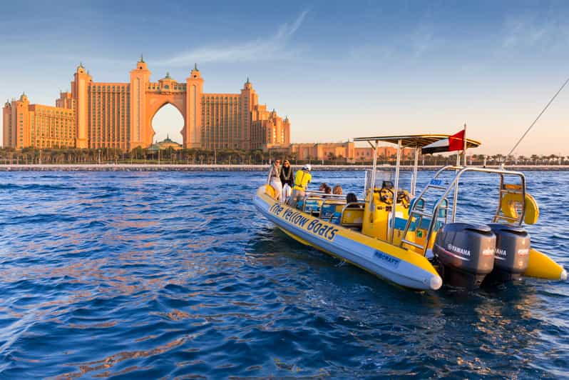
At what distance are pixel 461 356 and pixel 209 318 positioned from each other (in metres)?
3.36

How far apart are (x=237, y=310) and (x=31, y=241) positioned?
26.4 ft

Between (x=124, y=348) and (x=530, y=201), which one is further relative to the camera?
(x=530, y=201)

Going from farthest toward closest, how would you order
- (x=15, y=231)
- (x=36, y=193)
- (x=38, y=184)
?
(x=38, y=184), (x=36, y=193), (x=15, y=231)

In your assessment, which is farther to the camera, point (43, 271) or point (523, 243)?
point (43, 271)

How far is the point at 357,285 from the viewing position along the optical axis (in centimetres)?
783

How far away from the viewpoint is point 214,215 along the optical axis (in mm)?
17812

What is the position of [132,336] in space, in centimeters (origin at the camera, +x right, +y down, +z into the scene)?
(-196, 189, 556)

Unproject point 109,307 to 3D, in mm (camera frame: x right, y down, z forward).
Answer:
(-2670, 1789, 6562)

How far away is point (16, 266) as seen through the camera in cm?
901

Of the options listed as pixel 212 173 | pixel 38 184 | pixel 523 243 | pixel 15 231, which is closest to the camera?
pixel 523 243

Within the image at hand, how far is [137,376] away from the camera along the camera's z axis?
4.59 m

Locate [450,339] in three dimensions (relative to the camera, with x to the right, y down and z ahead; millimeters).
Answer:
(2135, 1923, 5539)

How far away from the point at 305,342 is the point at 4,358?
3514 mm

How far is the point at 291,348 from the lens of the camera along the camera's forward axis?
5.29m

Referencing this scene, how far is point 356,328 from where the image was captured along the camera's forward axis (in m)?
5.86

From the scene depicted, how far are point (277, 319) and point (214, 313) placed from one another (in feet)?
3.12

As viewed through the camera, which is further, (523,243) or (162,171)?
(162,171)

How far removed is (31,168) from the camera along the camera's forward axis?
7450cm

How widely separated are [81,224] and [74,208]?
583cm

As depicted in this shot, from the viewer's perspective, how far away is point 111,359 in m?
4.93

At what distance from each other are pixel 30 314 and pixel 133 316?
1525 mm

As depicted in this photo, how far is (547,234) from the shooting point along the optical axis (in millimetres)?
13461
